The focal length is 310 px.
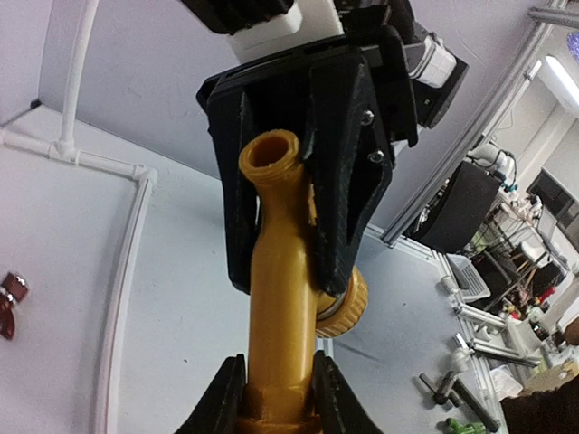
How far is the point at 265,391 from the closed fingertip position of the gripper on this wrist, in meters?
0.020

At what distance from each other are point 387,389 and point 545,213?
2522 millimetres

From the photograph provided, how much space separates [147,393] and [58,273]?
21.6 centimetres

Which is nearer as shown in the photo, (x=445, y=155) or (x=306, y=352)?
(x=306, y=352)

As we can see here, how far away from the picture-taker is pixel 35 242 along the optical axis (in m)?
0.372

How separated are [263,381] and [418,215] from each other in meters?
0.854

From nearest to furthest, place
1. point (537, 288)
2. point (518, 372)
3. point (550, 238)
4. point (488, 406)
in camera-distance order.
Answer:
point (488, 406), point (518, 372), point (550, 238), point (537, 288)

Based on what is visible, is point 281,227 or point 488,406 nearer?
point 281,227

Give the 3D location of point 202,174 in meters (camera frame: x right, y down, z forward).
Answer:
(-0.188, -0.088, 0.710)

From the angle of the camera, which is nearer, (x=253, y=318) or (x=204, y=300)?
(x=253, y=318)

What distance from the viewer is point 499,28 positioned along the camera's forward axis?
485mm

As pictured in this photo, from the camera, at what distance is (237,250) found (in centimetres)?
10.0

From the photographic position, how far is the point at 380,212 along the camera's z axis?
806 millimetres

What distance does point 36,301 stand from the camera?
12.36 inches

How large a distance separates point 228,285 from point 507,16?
0.819 metres

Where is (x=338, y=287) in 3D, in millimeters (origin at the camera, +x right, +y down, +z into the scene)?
(18, 24, 92)

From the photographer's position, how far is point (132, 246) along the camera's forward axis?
46.4 centimetres

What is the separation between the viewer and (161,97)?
64.0cm

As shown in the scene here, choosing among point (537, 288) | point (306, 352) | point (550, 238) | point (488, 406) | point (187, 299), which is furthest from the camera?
point (537, 288)

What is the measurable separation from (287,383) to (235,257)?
4.4 cm

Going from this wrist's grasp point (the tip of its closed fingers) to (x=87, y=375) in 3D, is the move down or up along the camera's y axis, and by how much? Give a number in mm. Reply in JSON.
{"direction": "down", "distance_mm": 149}

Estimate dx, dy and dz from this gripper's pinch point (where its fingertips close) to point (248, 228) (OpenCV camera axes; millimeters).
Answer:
(-11, -46, 8)

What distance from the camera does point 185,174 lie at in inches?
26.56

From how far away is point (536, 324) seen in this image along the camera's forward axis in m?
0.680

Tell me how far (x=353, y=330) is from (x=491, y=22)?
0.721 m

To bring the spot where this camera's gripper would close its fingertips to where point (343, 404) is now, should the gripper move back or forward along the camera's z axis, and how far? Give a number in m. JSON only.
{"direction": "back", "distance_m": 0.024}

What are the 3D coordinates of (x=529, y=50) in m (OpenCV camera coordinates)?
(0.564, -0.367, 0.475)
